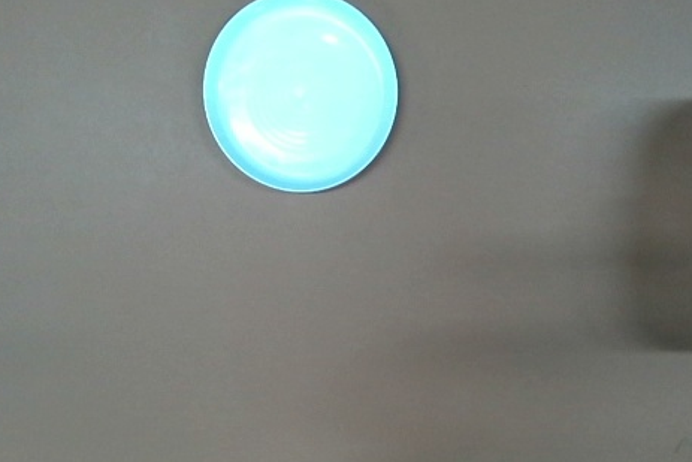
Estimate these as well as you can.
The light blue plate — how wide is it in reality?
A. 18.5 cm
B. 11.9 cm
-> A
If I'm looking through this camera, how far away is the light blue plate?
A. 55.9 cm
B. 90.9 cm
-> A
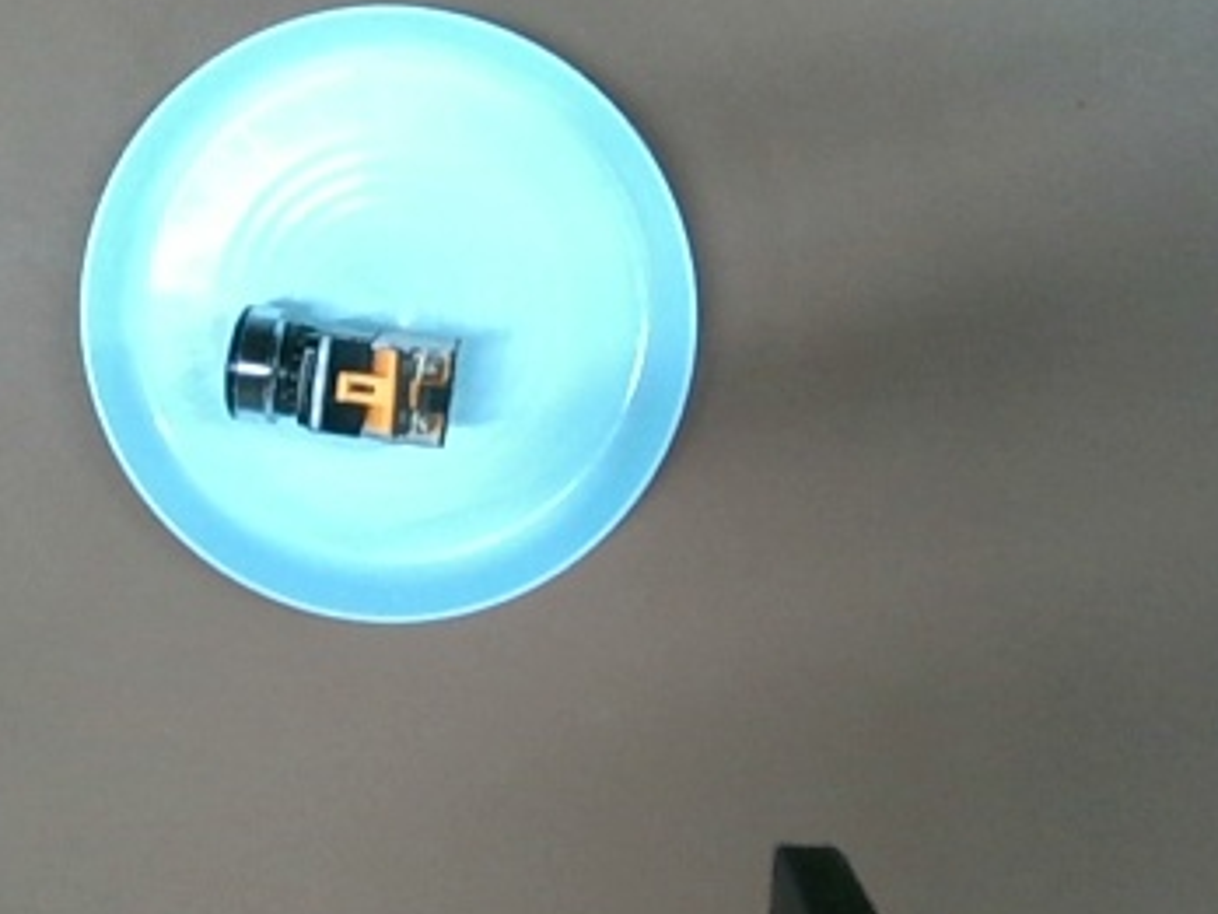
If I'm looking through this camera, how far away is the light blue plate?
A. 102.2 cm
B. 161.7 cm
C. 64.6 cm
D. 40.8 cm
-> D
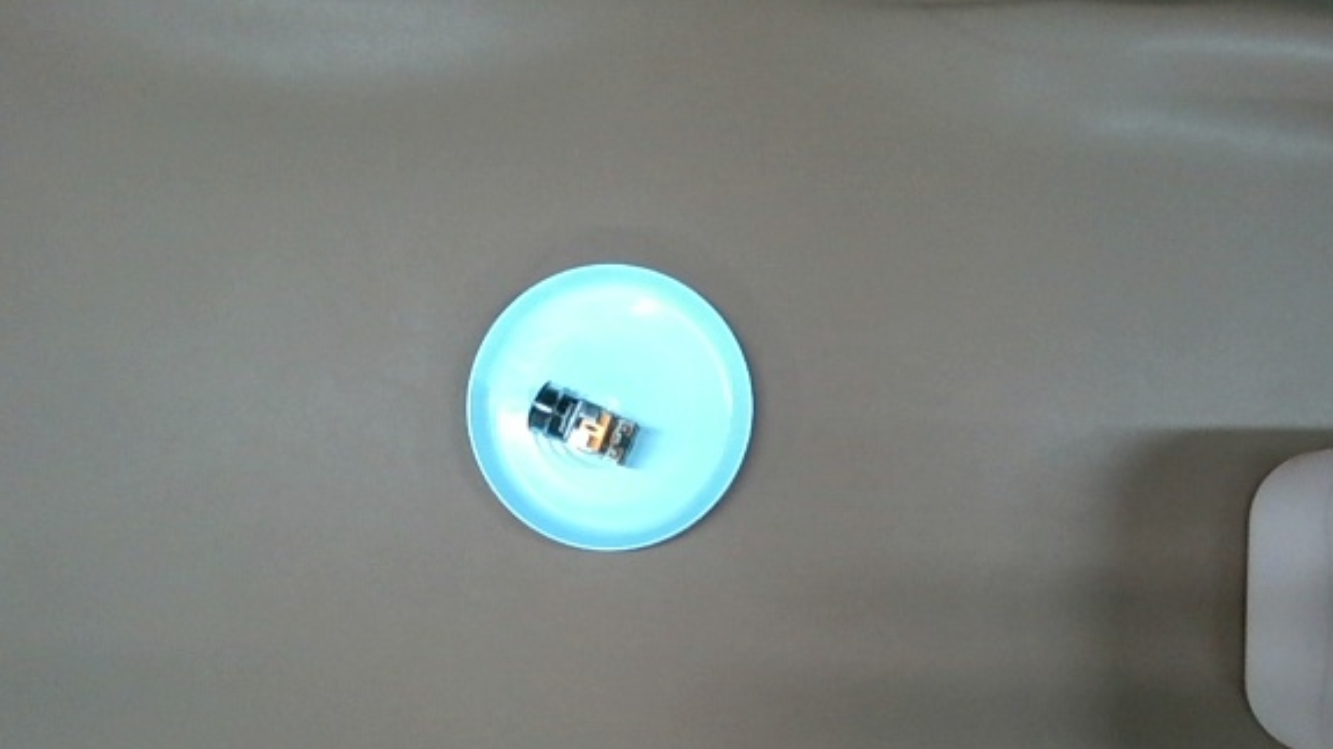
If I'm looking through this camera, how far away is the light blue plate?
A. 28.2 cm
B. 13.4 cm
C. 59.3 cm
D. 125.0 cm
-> C
